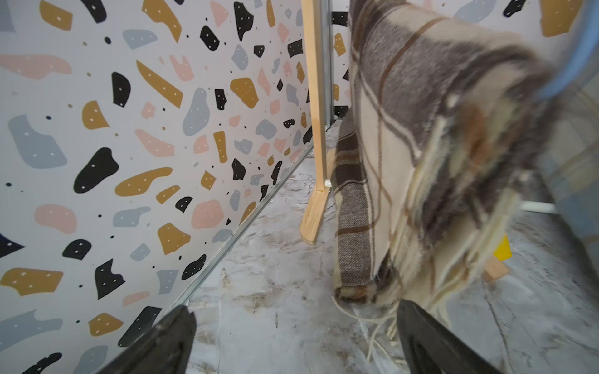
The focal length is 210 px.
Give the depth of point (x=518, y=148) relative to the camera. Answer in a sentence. The distance between the camera and point (x=518, y=148) comes out to 7.9cm.
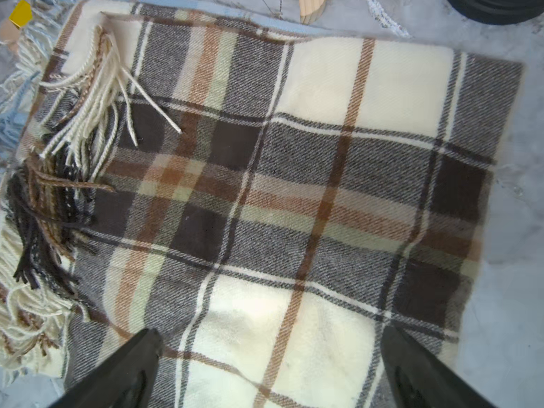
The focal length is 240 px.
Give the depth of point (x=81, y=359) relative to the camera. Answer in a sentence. The distance between the camera and point (x=81, y=359) comes out to 23.5cm.
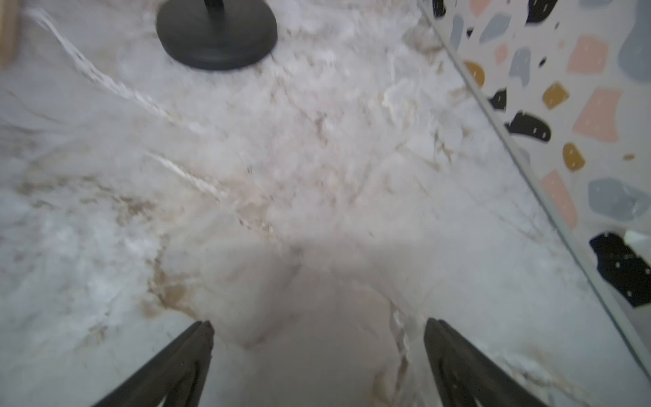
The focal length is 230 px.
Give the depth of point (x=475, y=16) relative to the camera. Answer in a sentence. The distance between the camera and point (x=475, y=16) comes out to 31.0cm.
